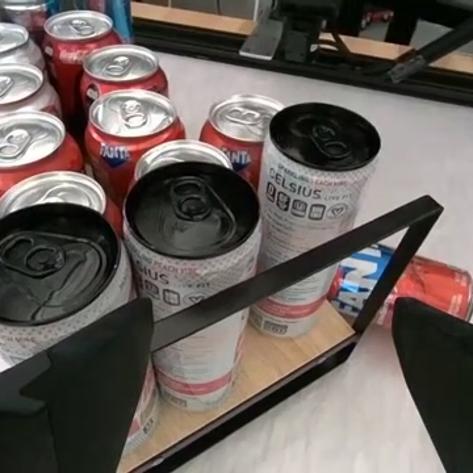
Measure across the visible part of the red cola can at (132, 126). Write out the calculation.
True size ~ 6.4 cm
Edges: (92, 168), (161, 96)
Size in pixels = sqrt((161 - 92)**2 + (168 - 96)**2) = 100 px
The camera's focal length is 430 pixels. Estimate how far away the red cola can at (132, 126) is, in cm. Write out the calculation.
Depth = focal length * true size / size in pixels = 430 * 6.4 / 100 = 27.5 cm
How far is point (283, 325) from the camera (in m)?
0.286
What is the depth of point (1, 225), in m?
0.156
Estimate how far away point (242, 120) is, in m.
0.262
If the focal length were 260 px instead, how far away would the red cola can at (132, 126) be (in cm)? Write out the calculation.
Depth = focal length * true size / size in pixels = 260 * 6.4 / 100 = 16.6 cm
